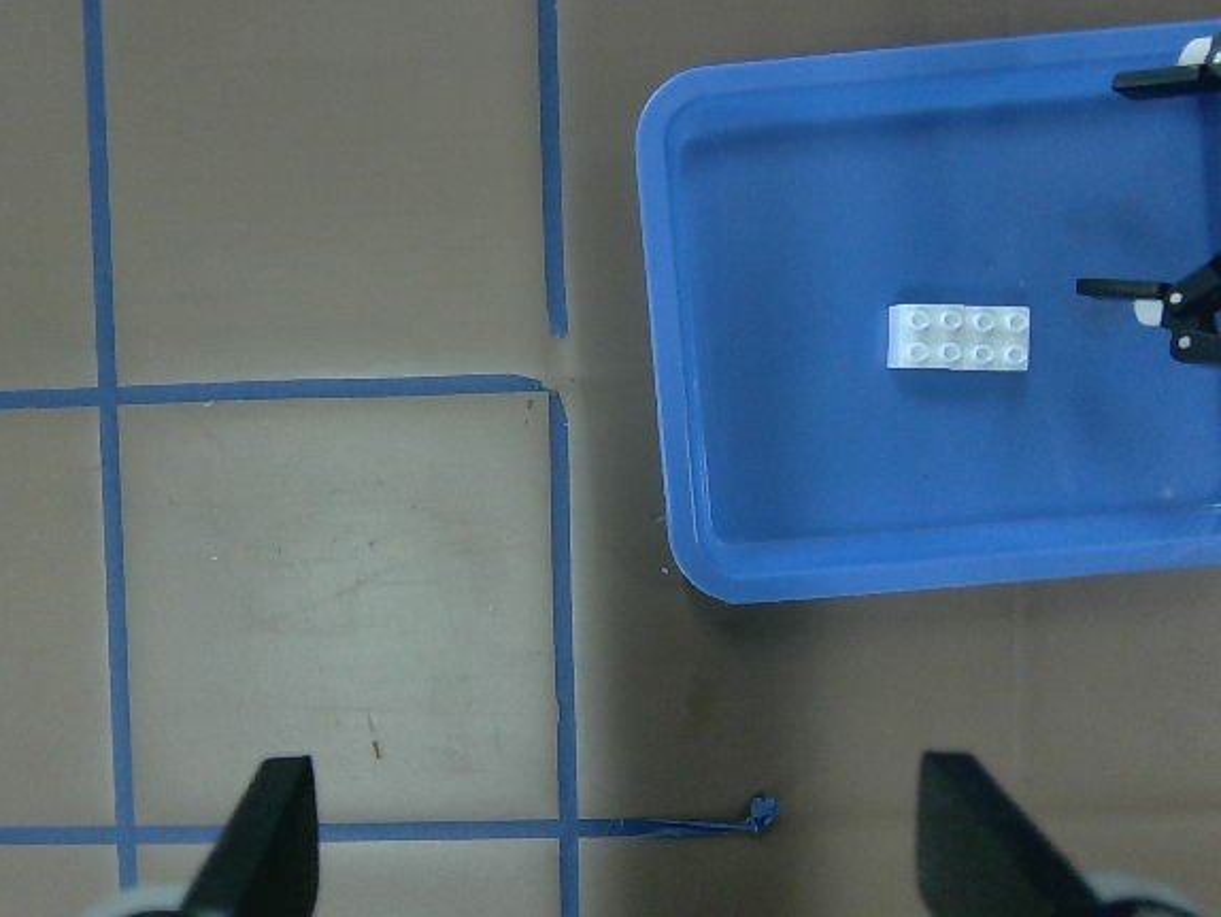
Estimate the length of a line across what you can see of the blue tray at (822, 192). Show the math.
True size ≈ 26.4 cm
Edges: (924, 47), (970, 584)
Size in pixels = √((970 − 924)² + (584 − 47)²) = 539 px
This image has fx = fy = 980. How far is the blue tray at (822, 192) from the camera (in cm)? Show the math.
Depth = focal length × true size ÷ size in pixels = 980 × 26.4 ÷ 539 = 48.0 cm
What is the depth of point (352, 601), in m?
0.529
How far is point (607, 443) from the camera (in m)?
0.521
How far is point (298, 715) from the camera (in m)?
0.532
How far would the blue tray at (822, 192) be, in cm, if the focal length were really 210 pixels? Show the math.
Depth = focal length × true size ÷ size in pixels = 210 × 26.4 ÷ 539 = 10.3 cm
